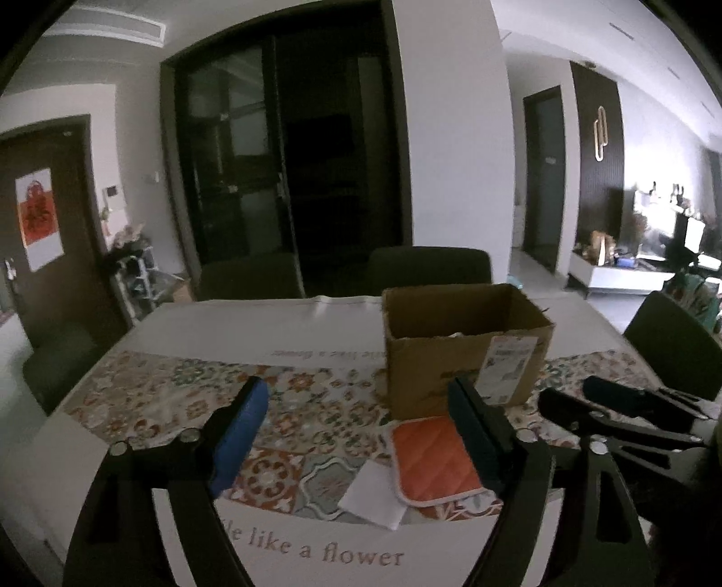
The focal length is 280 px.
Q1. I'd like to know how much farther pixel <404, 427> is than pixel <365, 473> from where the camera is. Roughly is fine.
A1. 61 mm

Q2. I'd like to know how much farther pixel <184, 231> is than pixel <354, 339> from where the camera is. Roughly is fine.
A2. 1040 mm

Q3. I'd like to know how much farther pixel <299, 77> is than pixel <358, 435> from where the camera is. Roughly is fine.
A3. 824 mm

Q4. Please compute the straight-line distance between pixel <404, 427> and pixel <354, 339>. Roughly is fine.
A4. 260 mm

